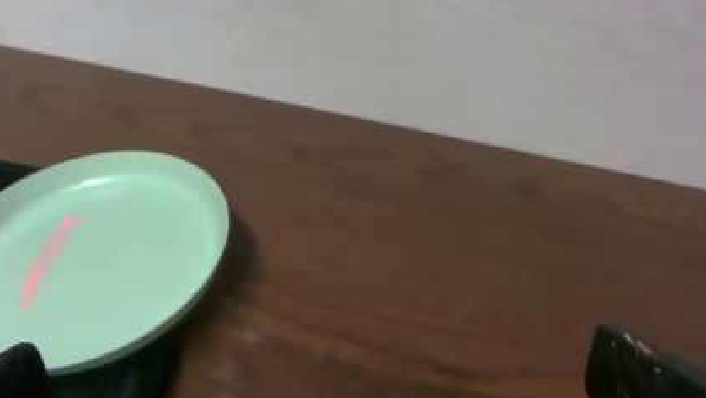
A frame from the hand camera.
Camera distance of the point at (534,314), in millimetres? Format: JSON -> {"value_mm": 407}
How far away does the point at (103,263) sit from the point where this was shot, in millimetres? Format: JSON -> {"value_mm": 347}
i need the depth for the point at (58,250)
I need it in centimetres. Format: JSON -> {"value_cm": 35.2}
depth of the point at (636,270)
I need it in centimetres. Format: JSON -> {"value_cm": 47.5}
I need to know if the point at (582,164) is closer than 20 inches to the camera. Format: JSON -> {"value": false}
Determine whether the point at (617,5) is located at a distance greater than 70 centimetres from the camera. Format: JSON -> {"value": false}
